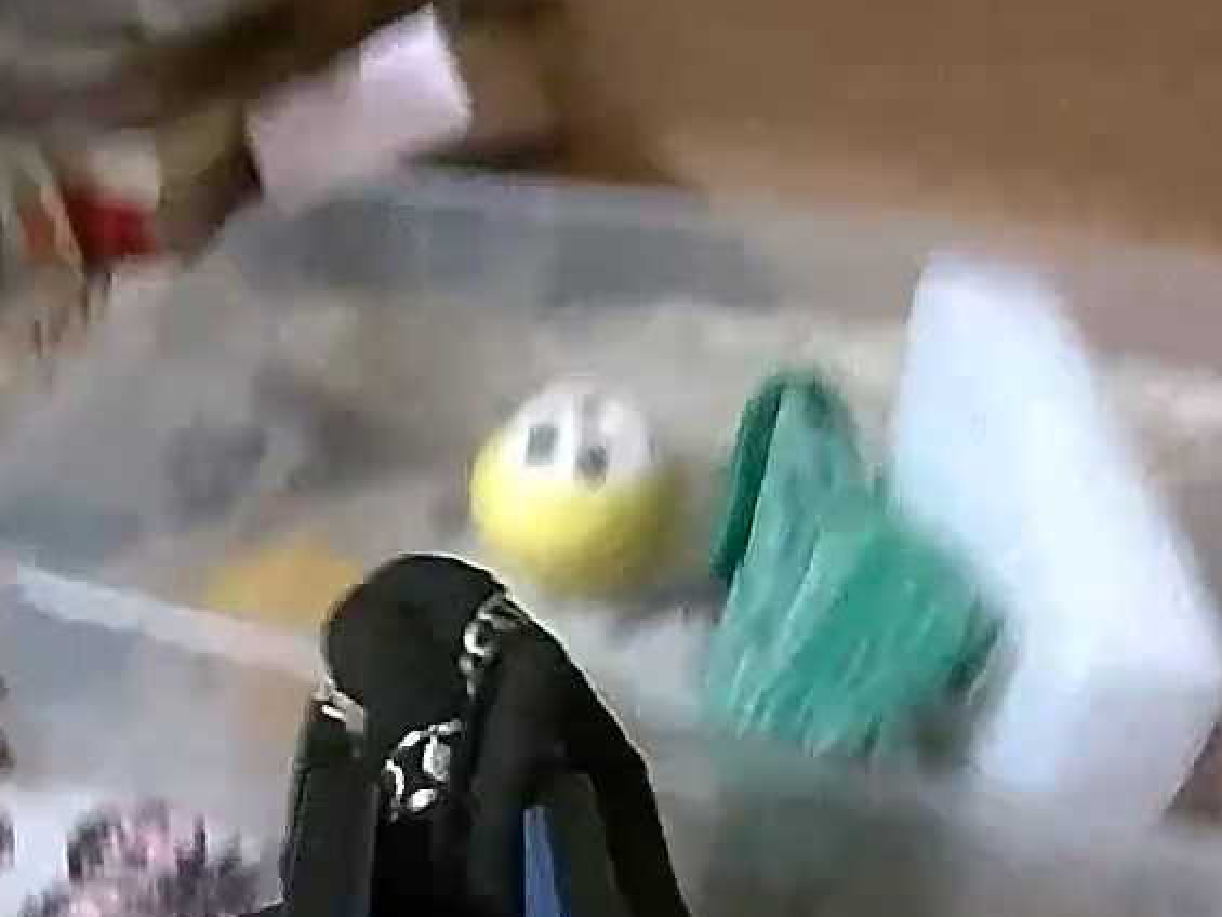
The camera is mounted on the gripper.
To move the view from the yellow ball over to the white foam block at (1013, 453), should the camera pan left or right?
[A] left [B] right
B

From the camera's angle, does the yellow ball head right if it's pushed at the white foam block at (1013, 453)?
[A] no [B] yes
B

